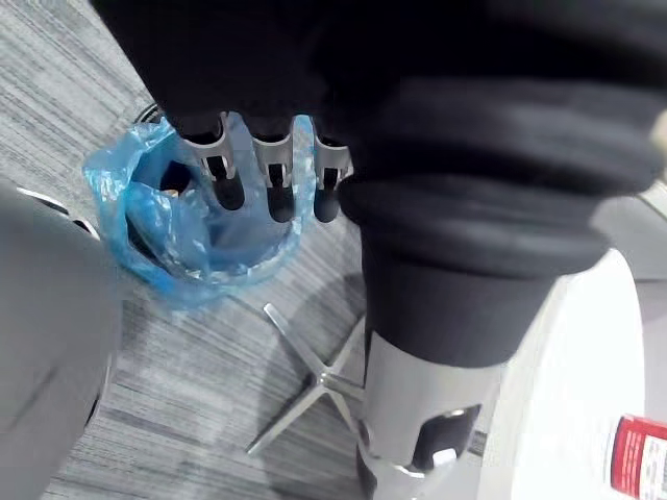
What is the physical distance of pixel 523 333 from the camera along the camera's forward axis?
0.067m

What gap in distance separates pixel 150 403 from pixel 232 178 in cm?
59.4

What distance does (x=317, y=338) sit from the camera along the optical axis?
2.620ft

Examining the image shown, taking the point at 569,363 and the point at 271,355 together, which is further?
the point at 271,355

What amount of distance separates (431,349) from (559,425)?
24.8 centimetres

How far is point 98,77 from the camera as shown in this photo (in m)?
0.504

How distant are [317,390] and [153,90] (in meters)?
0.743

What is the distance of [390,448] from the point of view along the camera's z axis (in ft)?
0.260

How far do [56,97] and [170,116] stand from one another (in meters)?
0.582

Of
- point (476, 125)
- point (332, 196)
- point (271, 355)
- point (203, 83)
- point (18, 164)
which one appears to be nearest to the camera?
point (476, 125)

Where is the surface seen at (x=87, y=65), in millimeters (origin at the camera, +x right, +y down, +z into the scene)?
(-404, -307, 495)

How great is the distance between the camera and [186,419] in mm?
609

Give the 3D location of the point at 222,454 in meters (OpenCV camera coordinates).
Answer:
(-0.248, 0.410, 0.655)

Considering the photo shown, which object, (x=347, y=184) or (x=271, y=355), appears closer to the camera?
(x=347, y=184)

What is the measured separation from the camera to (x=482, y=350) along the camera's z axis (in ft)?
0.208

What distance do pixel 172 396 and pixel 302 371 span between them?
287mm

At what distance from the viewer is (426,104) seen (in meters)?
0.050

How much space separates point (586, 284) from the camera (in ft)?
0.963

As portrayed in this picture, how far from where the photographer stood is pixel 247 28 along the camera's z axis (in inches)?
2.19

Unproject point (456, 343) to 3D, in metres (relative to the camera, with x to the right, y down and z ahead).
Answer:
(0.023, 0.017, 0.062)

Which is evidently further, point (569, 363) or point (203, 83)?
point (569, 363)

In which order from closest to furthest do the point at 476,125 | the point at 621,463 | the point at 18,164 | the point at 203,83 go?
1. the point at 476,125
2. the point at 203,83
3. the point at 621,463
4. the point at 18,164
